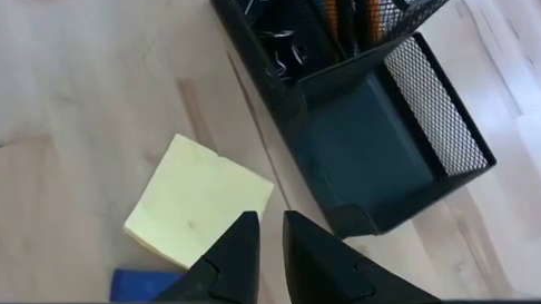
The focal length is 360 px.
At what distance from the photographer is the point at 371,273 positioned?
6.8cm

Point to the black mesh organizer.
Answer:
[377, 115]

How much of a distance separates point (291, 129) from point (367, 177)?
2.73 inches

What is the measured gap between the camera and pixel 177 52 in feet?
0.854

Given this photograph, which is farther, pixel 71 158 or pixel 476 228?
pixel 476 228

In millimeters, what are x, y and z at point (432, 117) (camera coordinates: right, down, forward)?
(117, -25, 273)

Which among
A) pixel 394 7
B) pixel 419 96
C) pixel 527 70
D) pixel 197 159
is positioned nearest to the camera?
pixel 394 7

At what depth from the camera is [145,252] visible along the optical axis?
0.219 metres

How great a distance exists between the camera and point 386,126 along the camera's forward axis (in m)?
0.289

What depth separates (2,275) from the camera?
0.194 m

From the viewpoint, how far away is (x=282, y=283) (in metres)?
0.238

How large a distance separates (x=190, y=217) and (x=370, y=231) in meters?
0.110

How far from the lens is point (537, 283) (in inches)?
11.46

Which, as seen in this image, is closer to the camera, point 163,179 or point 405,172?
point 163,179

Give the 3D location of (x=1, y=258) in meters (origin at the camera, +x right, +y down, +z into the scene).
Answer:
(-0.158, 0.063, 0.197)

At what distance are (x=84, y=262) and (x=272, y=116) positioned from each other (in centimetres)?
15.8

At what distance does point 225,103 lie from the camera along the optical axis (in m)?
0.260

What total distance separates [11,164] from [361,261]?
0.226 m
